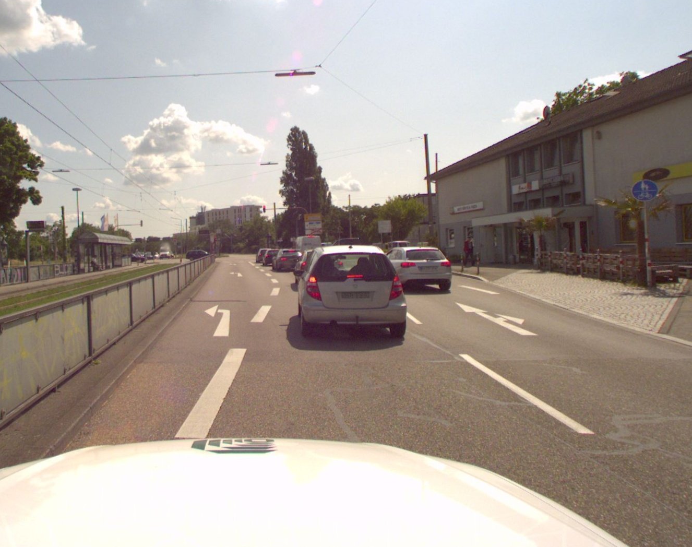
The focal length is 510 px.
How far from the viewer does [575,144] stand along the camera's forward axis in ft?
93.7

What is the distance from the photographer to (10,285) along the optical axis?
75.3 ft

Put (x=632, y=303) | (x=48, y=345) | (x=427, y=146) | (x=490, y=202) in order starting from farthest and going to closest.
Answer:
(x=427, y=146), (x=490, y=202), (x=632, y=303), (x=48, y=345)

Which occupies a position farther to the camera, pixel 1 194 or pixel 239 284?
pixel 1 194

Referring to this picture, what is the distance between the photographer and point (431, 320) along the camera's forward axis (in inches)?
446

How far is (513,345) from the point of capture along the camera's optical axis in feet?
28.2

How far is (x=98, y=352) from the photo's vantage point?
620 centimetres

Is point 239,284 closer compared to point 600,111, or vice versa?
point 239,284

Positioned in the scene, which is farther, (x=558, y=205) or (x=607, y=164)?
(x=558, y=205)

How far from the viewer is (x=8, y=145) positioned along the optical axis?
116ft

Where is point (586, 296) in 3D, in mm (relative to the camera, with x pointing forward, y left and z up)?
(15249, -5970, -553)

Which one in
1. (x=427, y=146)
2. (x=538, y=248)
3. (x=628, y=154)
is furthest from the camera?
(x=427, y=146)

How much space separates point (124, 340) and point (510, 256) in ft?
90.3

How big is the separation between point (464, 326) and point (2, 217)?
41559 millimetres

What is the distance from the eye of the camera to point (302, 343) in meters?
8.29

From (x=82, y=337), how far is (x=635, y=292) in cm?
1432

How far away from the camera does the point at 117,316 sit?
24.3 feet

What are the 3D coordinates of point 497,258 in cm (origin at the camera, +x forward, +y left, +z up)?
(3345, -846, 95)

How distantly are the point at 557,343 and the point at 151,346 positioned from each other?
6.24m

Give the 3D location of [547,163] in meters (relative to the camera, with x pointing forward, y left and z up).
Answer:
(30.29, -10.22, 5.93)

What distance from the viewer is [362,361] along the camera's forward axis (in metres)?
7.07

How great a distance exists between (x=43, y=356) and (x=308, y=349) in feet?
13.2

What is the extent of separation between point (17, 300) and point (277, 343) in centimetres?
1340
